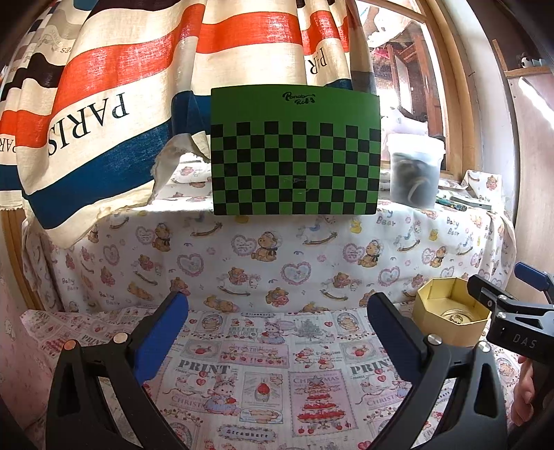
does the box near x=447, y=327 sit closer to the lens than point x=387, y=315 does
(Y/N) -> N
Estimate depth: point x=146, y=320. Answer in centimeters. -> 7.4 cm
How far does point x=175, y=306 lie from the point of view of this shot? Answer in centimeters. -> 9.1 cm
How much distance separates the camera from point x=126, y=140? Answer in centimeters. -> 19.5 cm
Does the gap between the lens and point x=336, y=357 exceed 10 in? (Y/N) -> N
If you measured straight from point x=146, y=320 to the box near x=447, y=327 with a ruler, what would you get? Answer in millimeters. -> 278 mm
